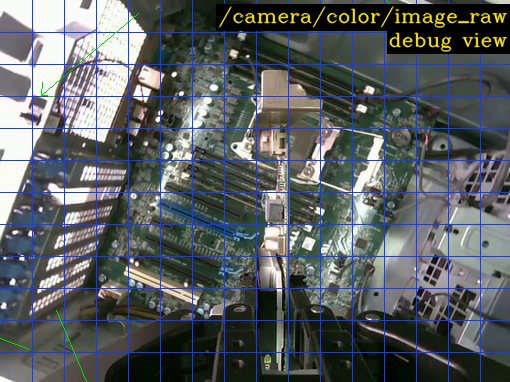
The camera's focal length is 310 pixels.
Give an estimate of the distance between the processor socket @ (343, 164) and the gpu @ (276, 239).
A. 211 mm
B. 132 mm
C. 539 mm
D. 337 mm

A.

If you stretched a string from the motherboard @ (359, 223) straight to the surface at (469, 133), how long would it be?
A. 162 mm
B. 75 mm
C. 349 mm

A.

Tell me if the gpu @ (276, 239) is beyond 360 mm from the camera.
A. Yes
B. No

B.

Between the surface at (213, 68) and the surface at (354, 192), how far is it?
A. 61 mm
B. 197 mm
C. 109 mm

B.

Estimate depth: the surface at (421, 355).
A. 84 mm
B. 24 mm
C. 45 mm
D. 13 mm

A.

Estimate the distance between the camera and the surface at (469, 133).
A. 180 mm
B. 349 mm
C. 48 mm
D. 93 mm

B.

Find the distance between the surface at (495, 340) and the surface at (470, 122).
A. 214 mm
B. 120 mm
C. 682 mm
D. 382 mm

A.

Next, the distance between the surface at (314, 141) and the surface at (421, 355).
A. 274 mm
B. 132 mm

A.

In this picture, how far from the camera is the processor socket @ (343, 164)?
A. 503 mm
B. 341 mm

B.

